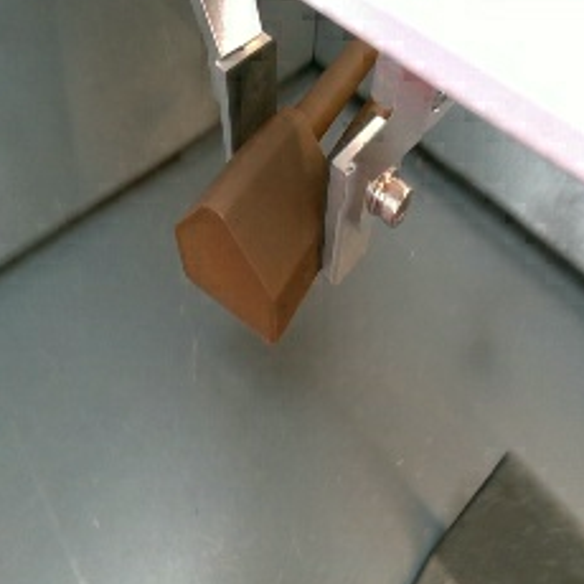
<question>For my depth test, please say which of the spot at pixel 534,445 and the spot at pixel 168,250 is the farther object.
A. the spot at pixel 534,445
B. the spot at pixel 168,250</question>
<answer>B</answer>
<question>What is the Euclidean distance between the spot at pixel 471,359 and the spot at pixel 19,16?
A. 0.151 metres
B. 0.258 metres
C. 0.440 metres</question>
<answer>B</answer>
<question>The spot at pixel 471,359 is how far from the camera?
A. 0.132 metres
B. 0.058 metres
C. 0.087 metres
D. 0.200 metres</question>
<answer>D</answer>
<question>Camera distance of the spot at pixel 105,105?
A. 0.213 metres
B. 0.462 metres
C. 2.173 metres
D. 1.002 metres</question>
<answer>A</answer>
<question>Give me the depth of the spot at pixel 305,260.
A. 0.026 metres
B. 0.125 metres
C. 0.057 metres</question>
<answer>B</answer>
<question>How far away from the viewer does the spot at pixel 222,351 sit?
A. 0.302 metres
B. 0.190 metres</question>
<answer>B</answer>
<question>Judging from the image, how far is the spot at pixel 305,260 from the spot at pixel 534,445?
A. 0.543 metres
B. 0.270 metres
C. 0.134 metres</question>
<answer>C</answer>
